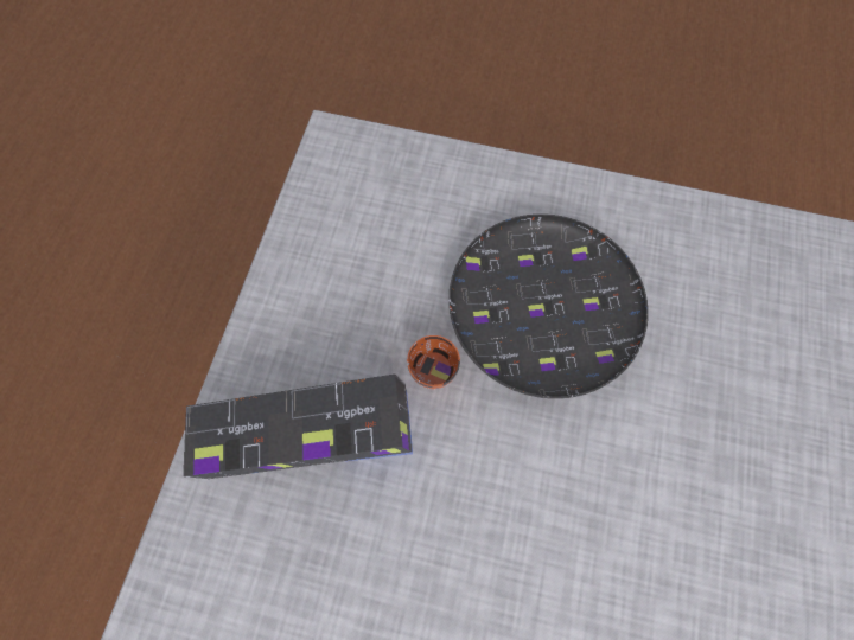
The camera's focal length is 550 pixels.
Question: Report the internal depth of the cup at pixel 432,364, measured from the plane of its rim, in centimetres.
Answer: 2.8 cm.

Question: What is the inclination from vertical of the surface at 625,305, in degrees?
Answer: 65 degrees.

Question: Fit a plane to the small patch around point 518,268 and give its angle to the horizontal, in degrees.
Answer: 0 degrees.

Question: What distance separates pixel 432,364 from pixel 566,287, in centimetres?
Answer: 14.9 cm.

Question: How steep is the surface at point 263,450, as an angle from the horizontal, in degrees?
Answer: 11 degrees.

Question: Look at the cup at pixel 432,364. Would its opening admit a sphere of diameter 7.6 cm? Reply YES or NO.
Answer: NO.

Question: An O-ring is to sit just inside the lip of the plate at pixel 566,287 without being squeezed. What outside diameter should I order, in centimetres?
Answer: 17.6 cm.

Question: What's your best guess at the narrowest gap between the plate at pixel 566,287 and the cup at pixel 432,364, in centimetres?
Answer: 0.7 cm.

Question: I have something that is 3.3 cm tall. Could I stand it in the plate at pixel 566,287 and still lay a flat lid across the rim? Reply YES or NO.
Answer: NO.

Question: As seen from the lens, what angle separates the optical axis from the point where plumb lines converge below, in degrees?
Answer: 20 degrees.

